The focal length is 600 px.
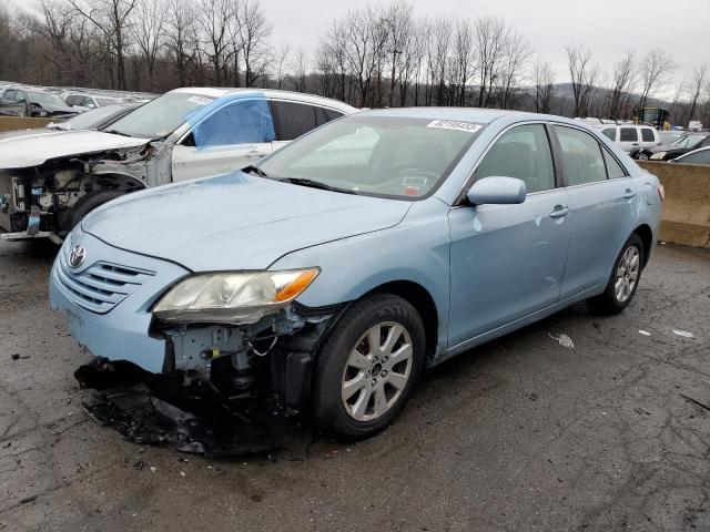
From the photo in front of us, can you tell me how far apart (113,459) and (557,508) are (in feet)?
6.61

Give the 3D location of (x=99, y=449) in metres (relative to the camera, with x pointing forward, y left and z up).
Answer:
(2.83, 1.21, -0.87)

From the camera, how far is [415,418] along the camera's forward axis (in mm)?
3336

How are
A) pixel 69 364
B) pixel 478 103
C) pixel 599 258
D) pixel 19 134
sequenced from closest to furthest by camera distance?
1. pixel 69 364
2. pixel 599 258
3. pixel 19 134
4. pixel 478 103

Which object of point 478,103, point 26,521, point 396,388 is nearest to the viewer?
point 26,521

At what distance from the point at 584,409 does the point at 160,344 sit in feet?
8.15

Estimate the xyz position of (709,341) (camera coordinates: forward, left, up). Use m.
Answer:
(4.82, -2.85, -0.61)

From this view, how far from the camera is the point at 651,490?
2797 millimetres

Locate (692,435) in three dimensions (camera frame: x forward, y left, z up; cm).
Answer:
(333, -187, -94)

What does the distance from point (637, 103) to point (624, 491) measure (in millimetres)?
73482

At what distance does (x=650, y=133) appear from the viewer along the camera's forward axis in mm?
26875

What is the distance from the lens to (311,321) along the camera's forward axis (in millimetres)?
2672

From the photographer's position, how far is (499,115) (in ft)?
12.8

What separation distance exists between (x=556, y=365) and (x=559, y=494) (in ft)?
5.16

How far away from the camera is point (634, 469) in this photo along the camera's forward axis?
296cm

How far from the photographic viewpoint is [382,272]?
2.85 metres

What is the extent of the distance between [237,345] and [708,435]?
104 inches

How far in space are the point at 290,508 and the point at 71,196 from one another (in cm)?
441

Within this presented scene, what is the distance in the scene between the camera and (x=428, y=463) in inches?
115

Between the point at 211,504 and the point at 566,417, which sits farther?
the point at 566,417

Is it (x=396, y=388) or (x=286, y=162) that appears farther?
(x=286, y=162)

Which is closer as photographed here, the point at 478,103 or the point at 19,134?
the point at 19,134

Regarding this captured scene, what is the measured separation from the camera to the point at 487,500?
8.73 ft
